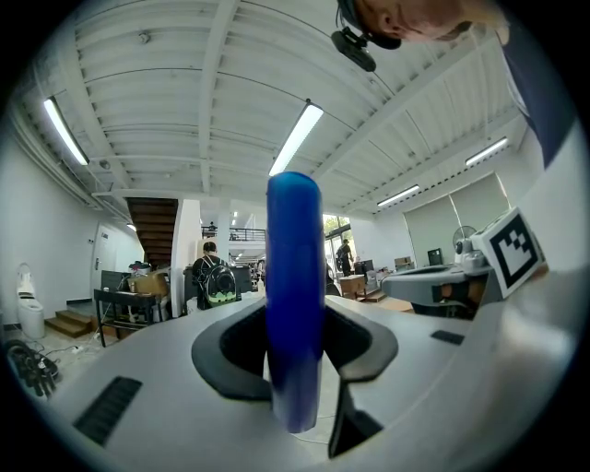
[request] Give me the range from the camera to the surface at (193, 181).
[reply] It's 2.201 m away.
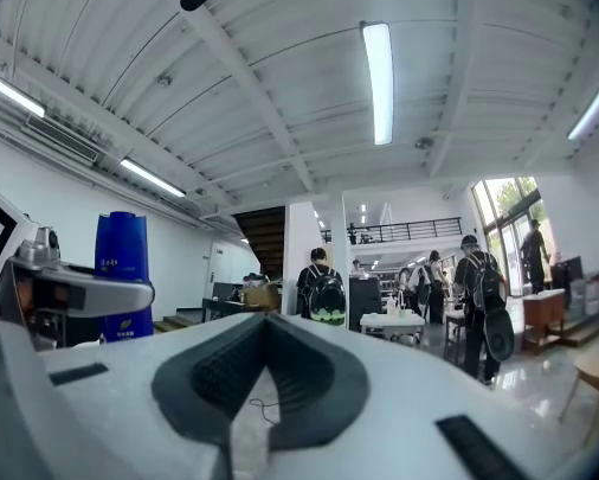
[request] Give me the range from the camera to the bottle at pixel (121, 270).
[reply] It's 0.114 m away.
